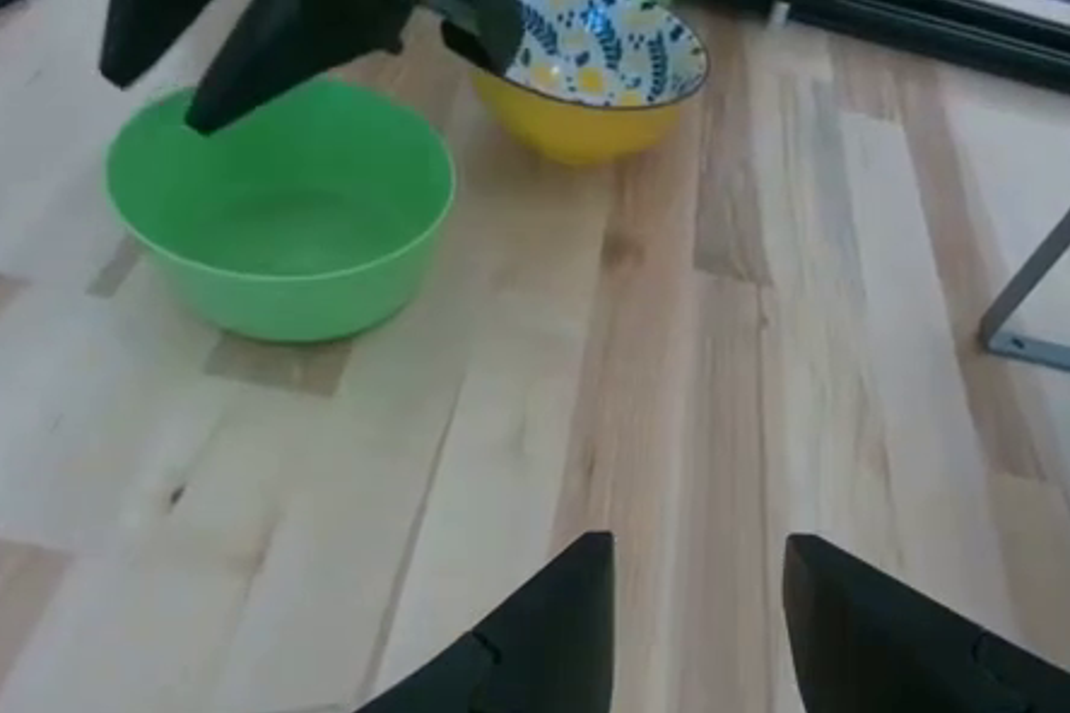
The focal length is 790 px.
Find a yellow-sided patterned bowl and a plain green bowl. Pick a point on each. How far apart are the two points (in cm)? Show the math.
Yellow-sided patterned bowl: pixel (581, 59), depth ≈ 41.6 cm
Plain green bowl: pixel (287, 208), depth ≈ 33.1 cm
Difference across the image ≈ 15.9 cm
Depth difference = 41.6 − 33.1 = 8.5 cm
Total distance = √(difference across the image² + depth difference²) = √(15.9² + 8.5²) = 18.0 cm
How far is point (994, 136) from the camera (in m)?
0.512
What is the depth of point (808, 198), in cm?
42.3
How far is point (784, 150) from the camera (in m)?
0.447
